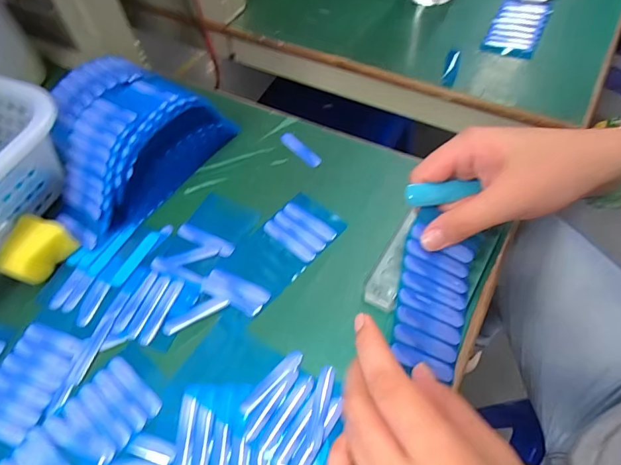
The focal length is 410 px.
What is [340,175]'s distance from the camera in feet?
1.169

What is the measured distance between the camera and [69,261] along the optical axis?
324 millimetres

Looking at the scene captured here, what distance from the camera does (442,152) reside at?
0.265 metres

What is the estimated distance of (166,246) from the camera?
32.5 centimetres

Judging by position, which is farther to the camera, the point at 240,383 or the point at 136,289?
the point at 136,289

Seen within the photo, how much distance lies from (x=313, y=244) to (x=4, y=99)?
286mm

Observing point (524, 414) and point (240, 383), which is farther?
point (524, 414)

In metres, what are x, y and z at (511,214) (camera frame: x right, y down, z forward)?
(0.121, -0.011, 0.245)

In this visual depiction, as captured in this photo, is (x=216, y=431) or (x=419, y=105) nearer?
(x=216, y=431)

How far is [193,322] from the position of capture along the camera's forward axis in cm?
28.8

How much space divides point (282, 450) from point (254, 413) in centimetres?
2.8

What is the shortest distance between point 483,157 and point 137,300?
0.852 feet

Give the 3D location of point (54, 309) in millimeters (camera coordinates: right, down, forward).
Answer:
(-194, 58, 304)

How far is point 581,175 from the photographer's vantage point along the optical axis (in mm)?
238

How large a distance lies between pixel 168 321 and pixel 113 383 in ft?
0.170

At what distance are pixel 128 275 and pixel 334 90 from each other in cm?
32.1

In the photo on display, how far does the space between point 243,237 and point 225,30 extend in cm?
31.7

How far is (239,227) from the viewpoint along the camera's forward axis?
0.333 metres

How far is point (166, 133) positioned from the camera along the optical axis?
0.333 meters

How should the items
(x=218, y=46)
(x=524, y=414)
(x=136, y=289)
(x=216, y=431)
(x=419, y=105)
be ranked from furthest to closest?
(x=524, y=414)
(x=218, y=46)
(x=419, y=105)
(x=136, y=289)
(x=216, y=431)

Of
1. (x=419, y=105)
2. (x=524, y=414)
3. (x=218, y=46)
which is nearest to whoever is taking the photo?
(x=419, y=105)

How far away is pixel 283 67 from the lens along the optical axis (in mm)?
509

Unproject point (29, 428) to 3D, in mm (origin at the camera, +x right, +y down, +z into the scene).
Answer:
(-181, 127, 257)
